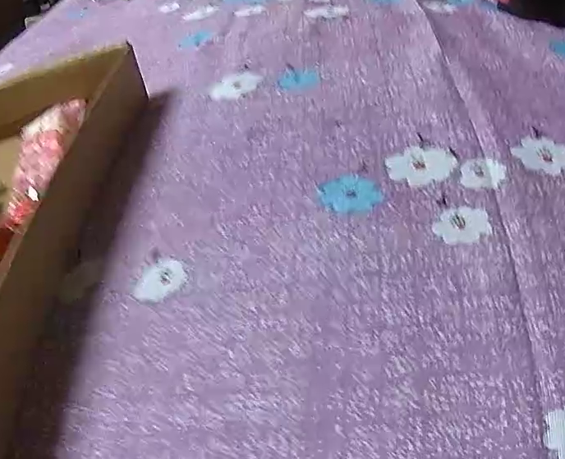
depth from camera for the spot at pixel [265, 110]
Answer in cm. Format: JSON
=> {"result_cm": 23.5}
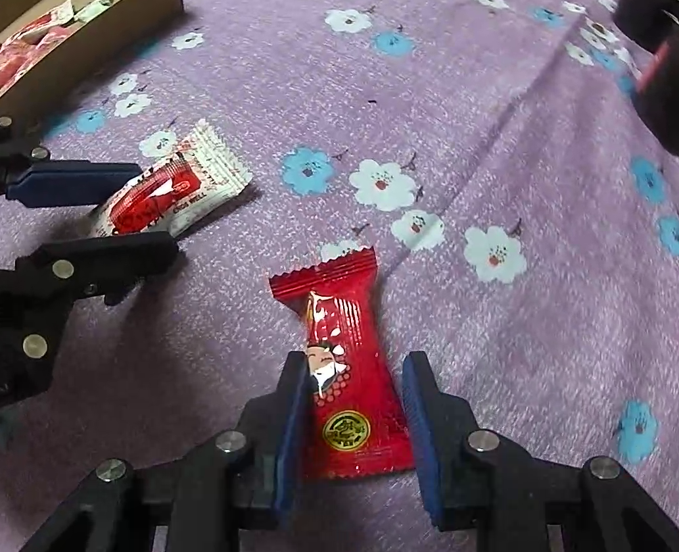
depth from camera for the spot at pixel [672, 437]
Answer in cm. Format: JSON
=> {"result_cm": 10.9}
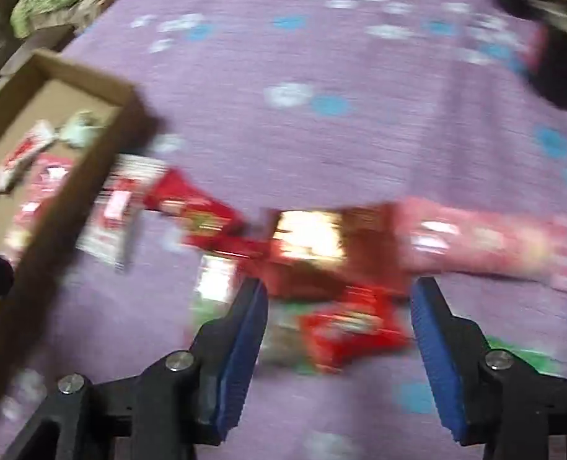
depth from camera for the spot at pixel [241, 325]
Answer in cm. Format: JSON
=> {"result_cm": 9.8}
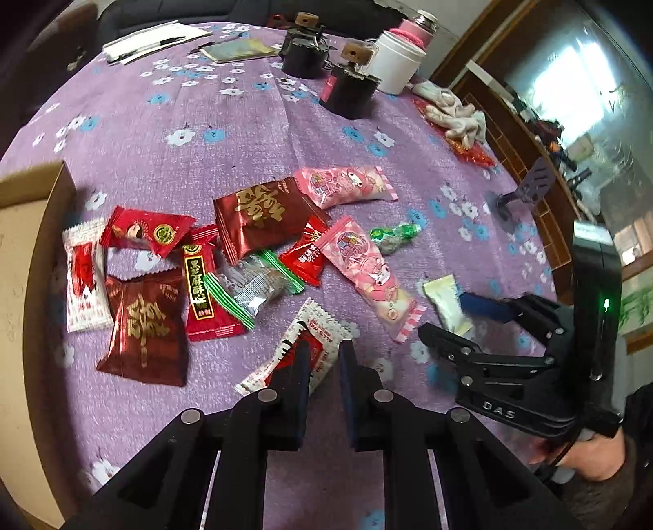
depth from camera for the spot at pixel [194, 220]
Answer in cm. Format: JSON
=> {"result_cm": 14.0}
